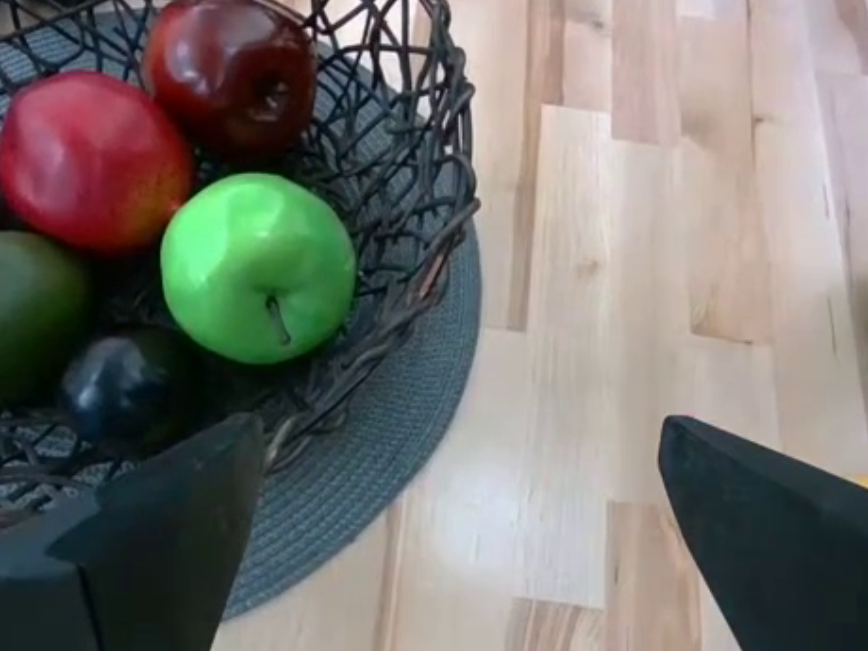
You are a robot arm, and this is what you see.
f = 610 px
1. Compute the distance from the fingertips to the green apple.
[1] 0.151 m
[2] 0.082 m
[1]
